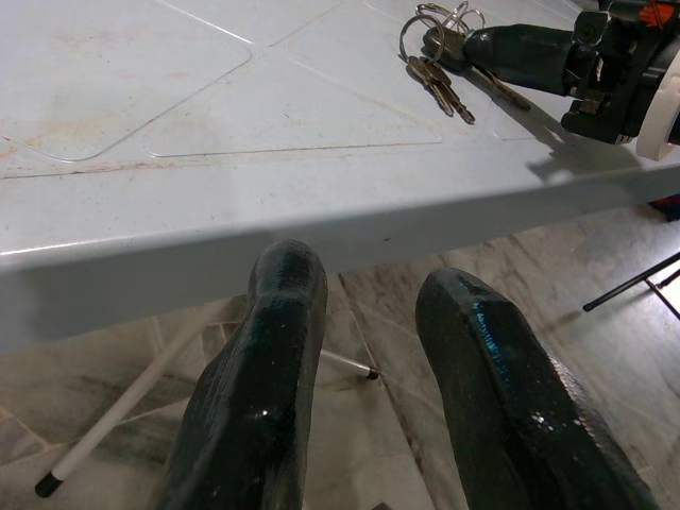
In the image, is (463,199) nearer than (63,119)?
No

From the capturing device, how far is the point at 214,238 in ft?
0.423

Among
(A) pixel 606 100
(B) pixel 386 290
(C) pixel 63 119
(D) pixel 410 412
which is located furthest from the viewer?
(B) pixel 386 290

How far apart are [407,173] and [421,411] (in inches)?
32.70

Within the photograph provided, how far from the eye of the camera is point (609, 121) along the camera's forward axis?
8.54 inches

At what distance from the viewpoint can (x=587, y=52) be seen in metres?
0.210

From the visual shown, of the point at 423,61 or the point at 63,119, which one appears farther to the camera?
the point at 423,61

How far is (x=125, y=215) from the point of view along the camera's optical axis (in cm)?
12.4

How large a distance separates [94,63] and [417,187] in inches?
5.10

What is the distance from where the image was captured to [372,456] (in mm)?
836

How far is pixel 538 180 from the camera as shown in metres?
0.209

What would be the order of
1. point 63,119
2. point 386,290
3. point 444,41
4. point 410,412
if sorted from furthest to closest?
point 386,290
point 410,412
point 444,41
point 63,119

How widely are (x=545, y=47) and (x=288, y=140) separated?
15.1 centimetres

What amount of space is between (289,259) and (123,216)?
57 mm

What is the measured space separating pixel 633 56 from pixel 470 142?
0.082 meters

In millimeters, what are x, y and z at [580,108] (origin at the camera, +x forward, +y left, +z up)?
(225, -124, 76)

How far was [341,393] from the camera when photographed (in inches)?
34.63

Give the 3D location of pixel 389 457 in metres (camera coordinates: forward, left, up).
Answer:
(0.844, -0.089, -0.397)

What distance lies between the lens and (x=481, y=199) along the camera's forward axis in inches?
7.42

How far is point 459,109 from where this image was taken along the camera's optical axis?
22.6cm

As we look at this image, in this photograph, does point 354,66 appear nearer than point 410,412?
Yes

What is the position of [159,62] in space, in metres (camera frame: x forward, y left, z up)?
(0.170, 0.073, 0.076)

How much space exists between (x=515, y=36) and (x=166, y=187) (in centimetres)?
20.1
